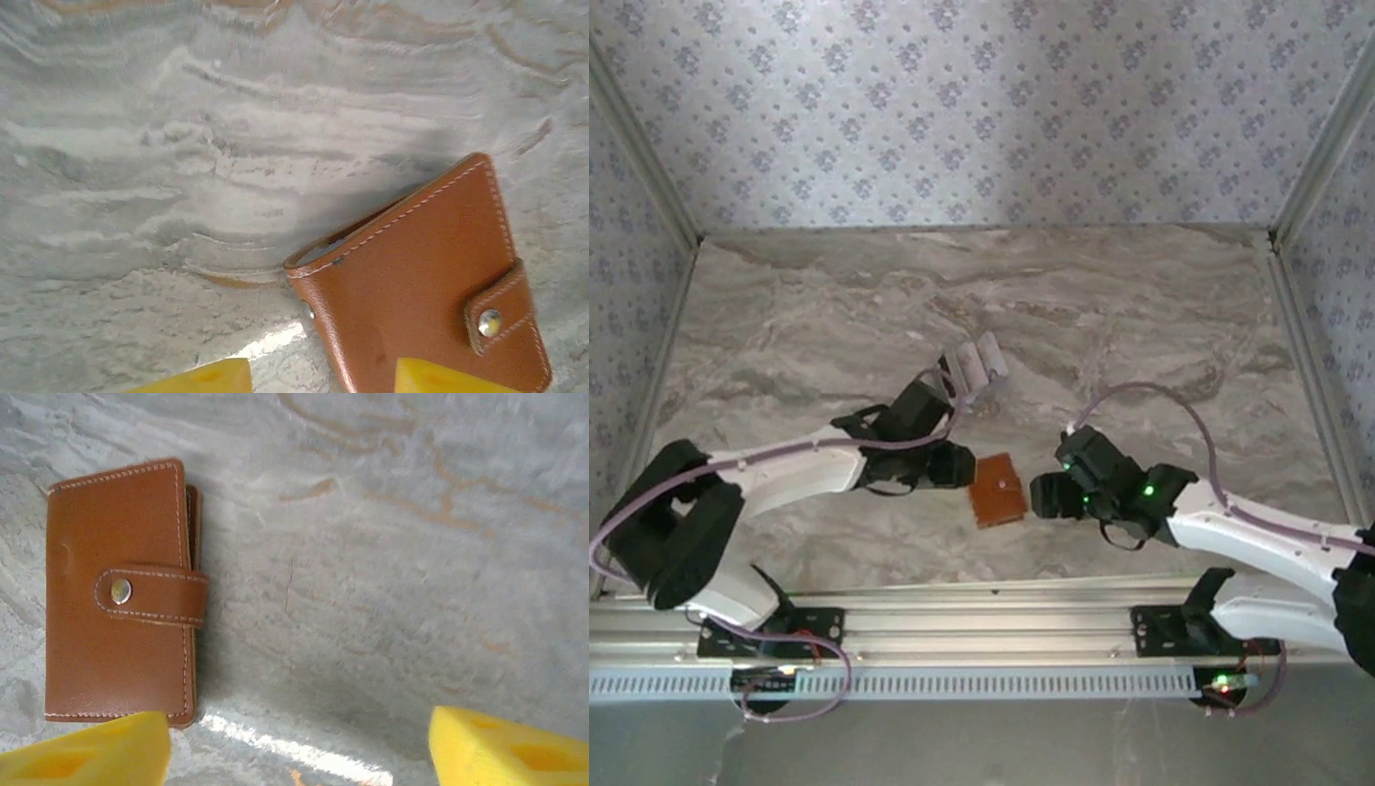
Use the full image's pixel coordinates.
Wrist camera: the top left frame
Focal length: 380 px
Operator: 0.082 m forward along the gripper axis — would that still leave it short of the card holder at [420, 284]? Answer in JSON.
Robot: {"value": false}
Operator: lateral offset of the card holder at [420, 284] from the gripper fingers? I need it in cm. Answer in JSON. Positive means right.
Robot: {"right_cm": 3.1}
